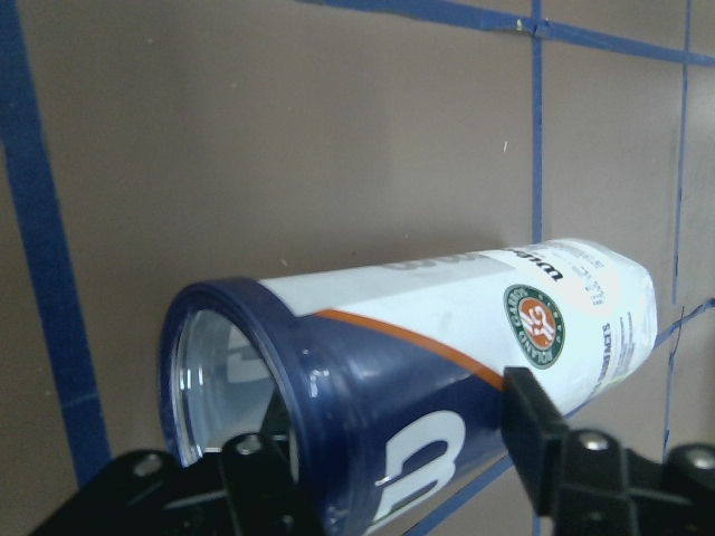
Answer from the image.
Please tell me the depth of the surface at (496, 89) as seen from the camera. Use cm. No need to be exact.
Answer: Approx. 26 cm.
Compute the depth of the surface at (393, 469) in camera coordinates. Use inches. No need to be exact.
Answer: Approx. 5 in.
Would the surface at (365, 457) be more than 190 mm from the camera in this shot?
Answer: No.
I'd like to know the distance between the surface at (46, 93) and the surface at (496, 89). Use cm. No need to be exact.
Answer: Approx. 20 cm.
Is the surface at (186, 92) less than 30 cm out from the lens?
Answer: Yes.
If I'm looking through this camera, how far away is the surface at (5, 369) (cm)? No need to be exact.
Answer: Approx. 13 cm.
